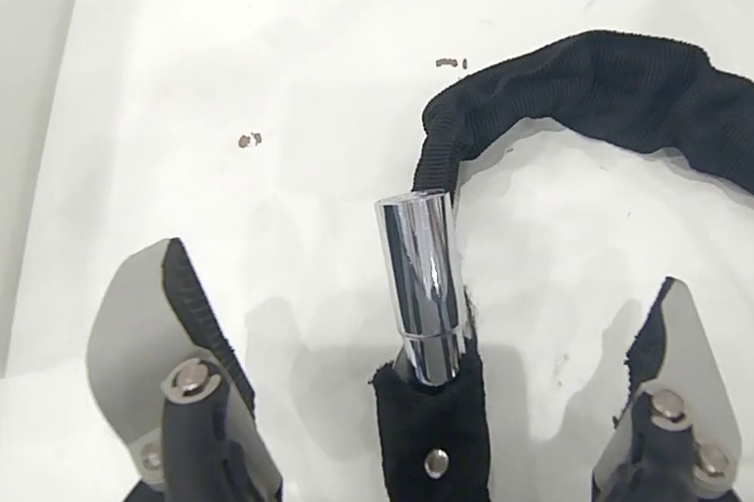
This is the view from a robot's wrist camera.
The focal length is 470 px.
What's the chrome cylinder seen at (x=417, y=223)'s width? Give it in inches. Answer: 0.7 in
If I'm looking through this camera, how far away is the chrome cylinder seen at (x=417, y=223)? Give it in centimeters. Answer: 11.1 cm
